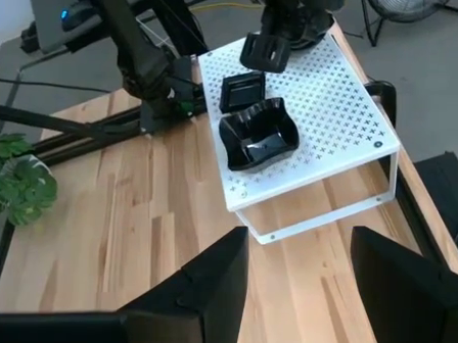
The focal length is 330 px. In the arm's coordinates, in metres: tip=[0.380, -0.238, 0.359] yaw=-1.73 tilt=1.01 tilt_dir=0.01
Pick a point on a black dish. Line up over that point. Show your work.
Black dish: at (259, 132)
Spot straight below the gripper: below the image
Offset right in the image ≈ -0.085 m
Offset up in the image ≈ 0.260 m
Image right, in the arm's axes = (cos(yaw), sin(yaw)) = (cos(-1.73), sin(-1.73)) = (-0.159, -0.987)
Image up, in the arm's axes = (-sin(yaw), cos(yaw)) = (0.987, -0.159)
Move = offset right × image right + offset up × image up = -0.085 × (-0.159, -0.987) + 0.260 × (0.987, -0.159) = (0.270, 0.043) m
New position = tip + move = (0.380, -0.238) + (0.270, 0.043) = (0.650, -0.195) m
Length of the move = √(0.270² + 0.043²) = 0.273 m
Lined up before moving (within 0.02 m)? 0.273 ≥ 0.02, so no
